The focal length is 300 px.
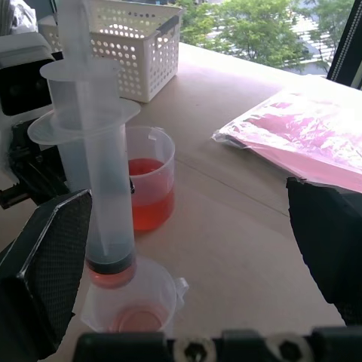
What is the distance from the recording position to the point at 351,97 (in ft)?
1.979

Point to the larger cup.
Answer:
(150, 187)

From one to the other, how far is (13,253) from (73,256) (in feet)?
0.073

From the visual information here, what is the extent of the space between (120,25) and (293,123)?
1.409ft

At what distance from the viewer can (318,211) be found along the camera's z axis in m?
0.083

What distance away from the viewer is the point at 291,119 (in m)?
0.545

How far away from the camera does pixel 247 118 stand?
551mm

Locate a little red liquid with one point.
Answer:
(112, 276)

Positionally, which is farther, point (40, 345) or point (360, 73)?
point (360, 73)

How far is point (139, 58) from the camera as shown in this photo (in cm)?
52.5

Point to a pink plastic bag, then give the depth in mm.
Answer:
(320, 135), 513 mm

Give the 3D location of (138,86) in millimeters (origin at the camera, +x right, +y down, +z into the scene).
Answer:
(-85, -184, 579)

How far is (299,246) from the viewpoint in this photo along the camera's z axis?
9.4cm

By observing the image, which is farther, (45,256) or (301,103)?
(301,103)

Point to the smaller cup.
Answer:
(135, 305)

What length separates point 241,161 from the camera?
48.1cm

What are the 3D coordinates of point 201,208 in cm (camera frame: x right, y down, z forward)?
(2.8, 4.0, 41.9)

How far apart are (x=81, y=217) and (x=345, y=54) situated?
93.5 centimetres

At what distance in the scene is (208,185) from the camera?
1.470 ft

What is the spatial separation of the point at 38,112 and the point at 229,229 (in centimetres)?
27.4
